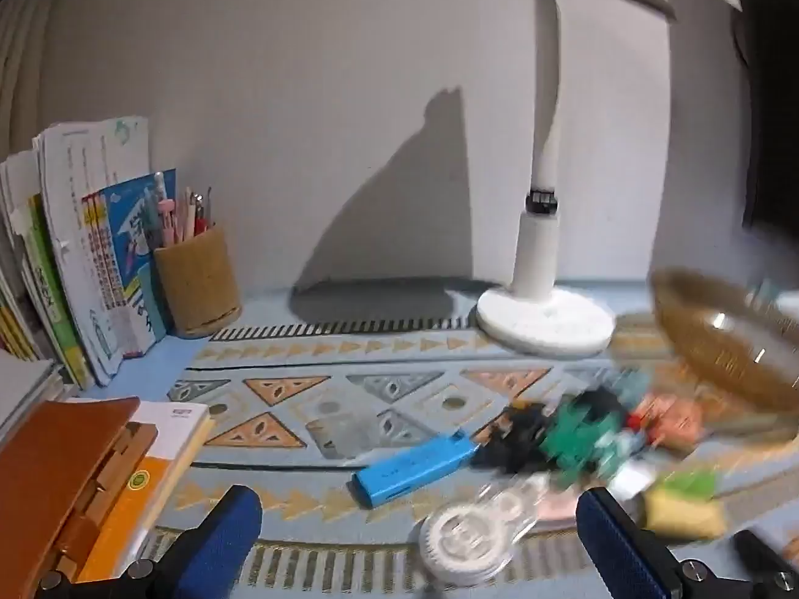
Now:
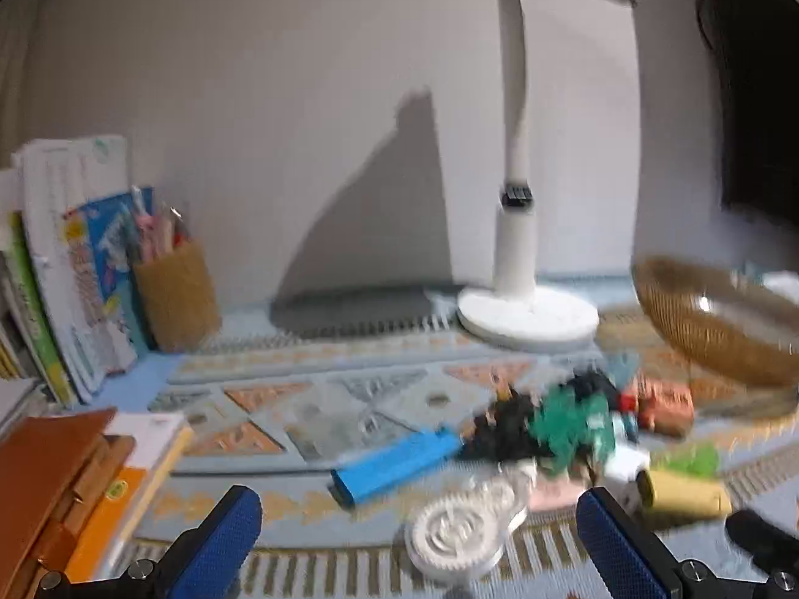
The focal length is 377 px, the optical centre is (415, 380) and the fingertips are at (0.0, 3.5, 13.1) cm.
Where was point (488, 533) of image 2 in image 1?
[497, 540]
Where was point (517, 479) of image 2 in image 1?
[526, 490]
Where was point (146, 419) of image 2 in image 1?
[168, 408]
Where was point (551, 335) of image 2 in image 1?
[566, 343]
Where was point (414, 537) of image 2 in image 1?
[427, 539]
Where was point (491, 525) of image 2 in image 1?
[500, 533]
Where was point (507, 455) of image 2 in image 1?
[518, 466]
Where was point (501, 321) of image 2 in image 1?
[519, 326]
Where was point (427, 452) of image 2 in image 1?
[442, 456]
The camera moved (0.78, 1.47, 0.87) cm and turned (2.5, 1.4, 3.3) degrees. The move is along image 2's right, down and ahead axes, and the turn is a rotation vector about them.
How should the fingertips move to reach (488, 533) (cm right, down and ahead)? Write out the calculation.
In image 1: (497, 540)
Lens distortion: too large to triangulate
Estimated depth ~ 16.2 cm
Right of the camera ~ 3.4 cm
Down from the camera ~ 7.1 cm
From the fingertips = (right, down, depth) - fingertips = (3.4, 7.1, 16.2) - (0.0, 3.5, 13.1) = (3.4, 3.6, 3.1) cm
If I closed now, would that point be between the fingertips? no
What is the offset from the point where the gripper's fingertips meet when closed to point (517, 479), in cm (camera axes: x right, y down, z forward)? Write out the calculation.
In image 1: (526, 490)
Lens distortion: too large to triangulate
Estimated depth ~ 18.7 cm
Right of the camera ~ 5.3 cm
Down from the camera ~ 5.2 cm
From the fingertips = (right, down, depth) - fingertips = (5.3, 5.2, 18.7) - (0.0, 3.5, 13.1) = (5.3, 1.7, 5.6) cm
If I closed now, would that point be between the fingertips? no
